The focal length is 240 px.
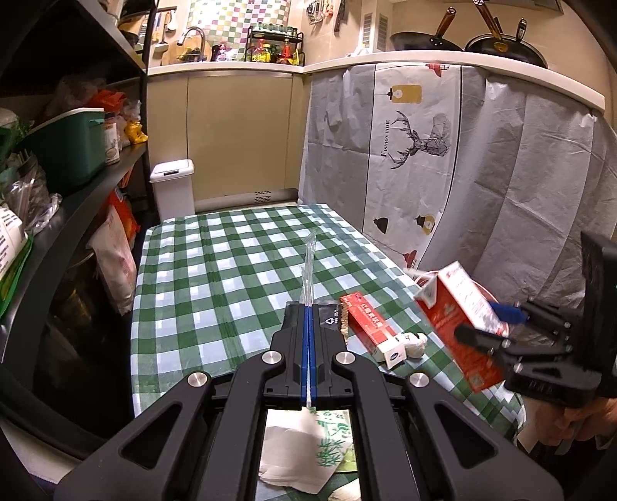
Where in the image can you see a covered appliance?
(444, 154)

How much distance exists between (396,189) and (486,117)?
1.249 feet

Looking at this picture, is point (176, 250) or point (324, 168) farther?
point (324, 168)

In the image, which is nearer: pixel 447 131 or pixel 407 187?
pixel 447 131

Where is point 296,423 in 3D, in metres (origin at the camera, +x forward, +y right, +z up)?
(0.147, -0.010, -0.132)

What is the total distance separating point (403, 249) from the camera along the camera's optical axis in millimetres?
745

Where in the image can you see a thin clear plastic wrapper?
(310, 266)

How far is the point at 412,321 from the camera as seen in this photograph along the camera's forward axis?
13.00 inches

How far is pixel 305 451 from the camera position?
13.7 cm

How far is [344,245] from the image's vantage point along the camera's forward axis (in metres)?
0.500

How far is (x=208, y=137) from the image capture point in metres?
1.006

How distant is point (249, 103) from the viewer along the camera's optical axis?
1.006m

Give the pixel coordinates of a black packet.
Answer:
(332, 320)

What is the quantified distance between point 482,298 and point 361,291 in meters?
0.225

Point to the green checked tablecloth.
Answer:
(216, 270)

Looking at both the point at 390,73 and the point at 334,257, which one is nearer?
the point at 334,257

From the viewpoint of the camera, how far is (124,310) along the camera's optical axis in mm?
498

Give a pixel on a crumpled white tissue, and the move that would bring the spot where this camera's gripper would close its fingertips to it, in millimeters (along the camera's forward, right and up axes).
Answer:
(415,341), offset (137, 136, -81)

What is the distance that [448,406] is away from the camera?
5.0 centimetres

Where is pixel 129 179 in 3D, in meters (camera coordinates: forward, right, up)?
(0.830, -0.832, 0.335)

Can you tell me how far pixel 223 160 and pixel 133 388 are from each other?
115.3 cm

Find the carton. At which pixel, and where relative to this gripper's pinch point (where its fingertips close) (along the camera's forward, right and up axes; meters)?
(459,308), offset (0.035, 0.126, -0.013)

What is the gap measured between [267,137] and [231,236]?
2.914 feet
